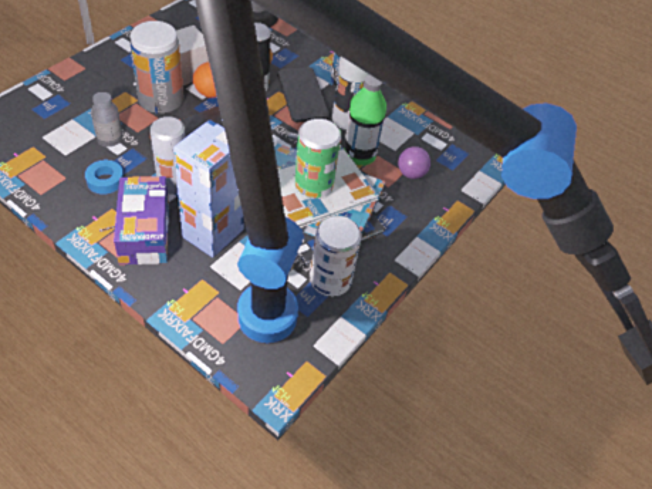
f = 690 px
Operator: How far does the camera sit from the bottle near (x=105, y=121)?
Robot: Depth: 45.9 inches.
Operator: How far does the camera sit from the jar near (x=156, y=67)?
Robot: Depth: 46.8 inches.
Operator: How far does the camera sit from the spot at pixel (x=43, y=445)?
Robot: Depth: 65.1 inches.
